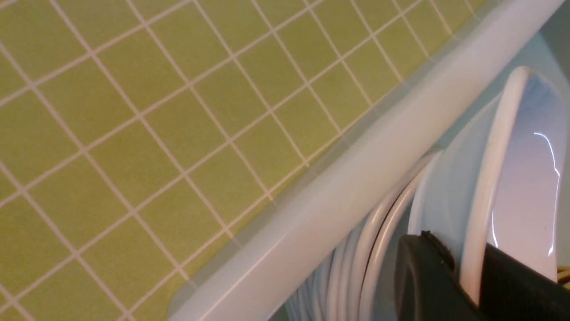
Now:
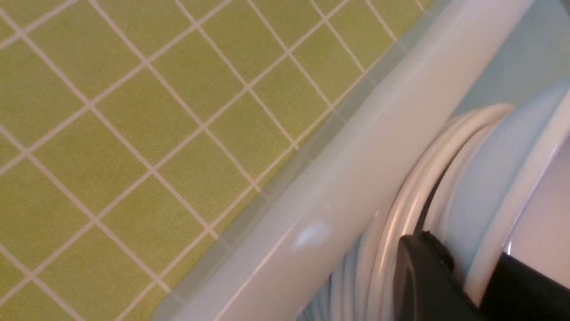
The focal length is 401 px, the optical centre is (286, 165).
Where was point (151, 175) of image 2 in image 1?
[183, 178]
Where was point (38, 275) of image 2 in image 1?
[81, 254]
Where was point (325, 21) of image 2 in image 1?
[341, 60]
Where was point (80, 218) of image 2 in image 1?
[121, 209]
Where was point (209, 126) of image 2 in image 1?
[234, 141]
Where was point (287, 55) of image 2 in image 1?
[306, 86]
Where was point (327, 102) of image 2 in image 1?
[337, 129]
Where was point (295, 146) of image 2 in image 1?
[306, 164]
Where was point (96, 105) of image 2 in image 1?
[144, 116]
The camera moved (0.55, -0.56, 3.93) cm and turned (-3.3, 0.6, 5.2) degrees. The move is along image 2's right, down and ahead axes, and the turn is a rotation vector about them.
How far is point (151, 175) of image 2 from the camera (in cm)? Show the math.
In image 1: (183, 178)
Lens distortion: small
Corrected for the turn = (183, 178) rotated by (3.3, -0.6, -5.2) degrees = (179, 164)
Parallax in x = 179 - 151 = 28 px
Pixels from centre = 179 - 286 = -107 px
Depth = (focal length × move right - pixels from centre × move ahead) / parallax = (401 × 0.55 - (-107) × 3.93) / 28 = (220.55 - (-420.51)) / 28 = 641.06 / 28 = 22.9 cm
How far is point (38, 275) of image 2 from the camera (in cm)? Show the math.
In image 1: (81, 254)
Lens distortion: small
Corrected for the turn = (81, 254) rotated by (3.3, -0.6, -5.2) degrees = (86, 249)
Parallax in x = 86 - 38 = 48 px
Pixels from centre = 86 - 286 = -200 px
Depth = (focal length × move right - pixels from centre × move ahead) / parallax = (401 × 0.55 - (-200) × 3.93) / 48 = (220.55 - (-786)) / 48 = 1006.55 / 48 = 21.0 cm
